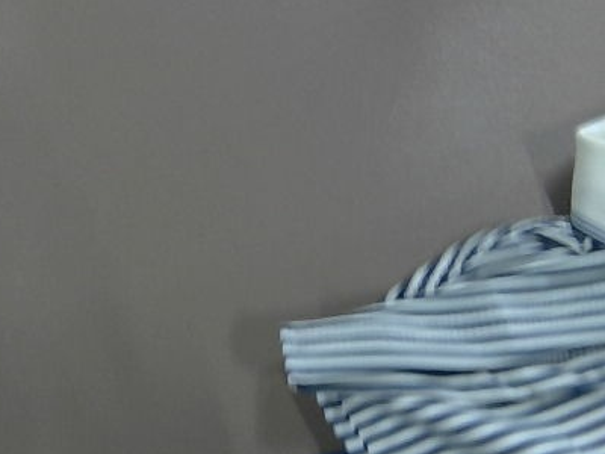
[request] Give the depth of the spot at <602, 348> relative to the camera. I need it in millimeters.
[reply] 278 millimetres
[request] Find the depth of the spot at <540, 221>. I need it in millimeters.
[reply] 294 millimetres
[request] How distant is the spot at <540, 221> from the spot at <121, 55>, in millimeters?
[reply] 196 millimetres
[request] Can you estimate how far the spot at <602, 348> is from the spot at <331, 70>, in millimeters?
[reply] 160 millimetres
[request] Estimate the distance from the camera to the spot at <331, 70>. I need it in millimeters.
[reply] 315 millimetres
